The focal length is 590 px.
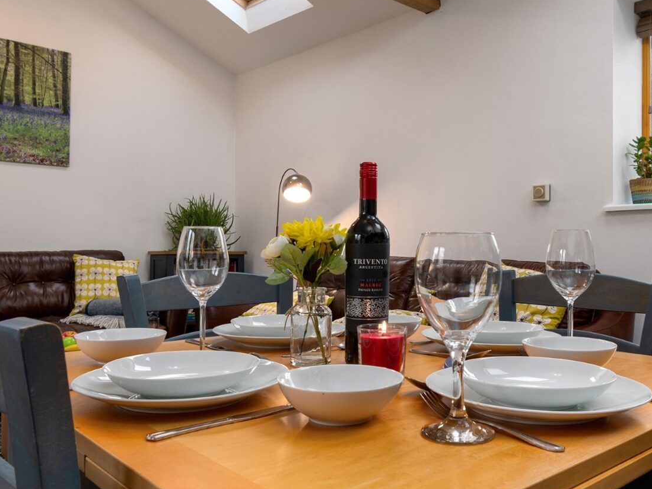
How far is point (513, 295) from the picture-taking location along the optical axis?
4.93 ft

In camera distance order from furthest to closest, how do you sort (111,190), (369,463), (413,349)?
(111,190)
(413,349)
(369,463)

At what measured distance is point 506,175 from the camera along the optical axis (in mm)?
3290

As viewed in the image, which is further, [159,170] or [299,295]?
[159,170]

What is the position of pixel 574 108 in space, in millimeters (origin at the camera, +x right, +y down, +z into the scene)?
(1288, -706, 2944)

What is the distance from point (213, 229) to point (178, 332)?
9.03 feet

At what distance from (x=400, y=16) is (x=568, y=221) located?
1881 millimetres

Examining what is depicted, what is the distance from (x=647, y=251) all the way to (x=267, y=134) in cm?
329

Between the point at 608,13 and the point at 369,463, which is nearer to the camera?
the point at 369,463

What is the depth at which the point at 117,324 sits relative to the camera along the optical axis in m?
3.48

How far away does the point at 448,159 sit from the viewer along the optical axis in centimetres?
362

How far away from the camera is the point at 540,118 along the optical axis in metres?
3.12

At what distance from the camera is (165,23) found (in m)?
5.07

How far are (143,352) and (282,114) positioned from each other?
4050 millimetres

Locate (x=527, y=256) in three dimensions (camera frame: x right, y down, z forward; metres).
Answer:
(1.10, 0.06, 3.15)

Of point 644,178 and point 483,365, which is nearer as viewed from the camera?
point 483,365

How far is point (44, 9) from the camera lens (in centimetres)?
448

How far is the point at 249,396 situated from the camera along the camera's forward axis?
2.43 feet

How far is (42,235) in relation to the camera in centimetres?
444

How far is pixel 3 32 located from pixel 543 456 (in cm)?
480

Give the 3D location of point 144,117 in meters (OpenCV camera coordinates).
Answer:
(-1.46, -1.03, 4.92)

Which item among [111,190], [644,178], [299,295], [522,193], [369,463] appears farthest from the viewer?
[111,190]

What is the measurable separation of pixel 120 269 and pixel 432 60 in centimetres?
249
